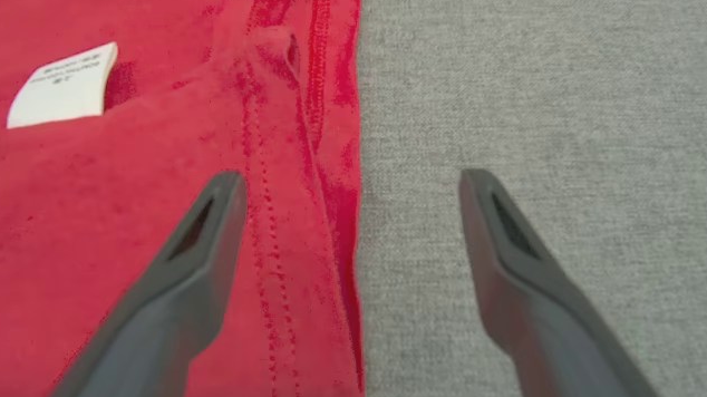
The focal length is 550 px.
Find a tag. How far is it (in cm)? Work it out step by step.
Position in the image: (60, 95)
Endpoints: (9, 110), (106, 78)
Apparent size = sqrt((106 - 9)^2 + (110 - 78)^2) = 102 px
Physical size: about 2.9 cm
Distance from the camera = focal length * physical size / apparent size = 550 * 2.9 / 102 = 15.6 cm
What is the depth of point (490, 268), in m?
0.09
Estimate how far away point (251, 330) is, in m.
0.12
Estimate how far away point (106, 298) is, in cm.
12.9
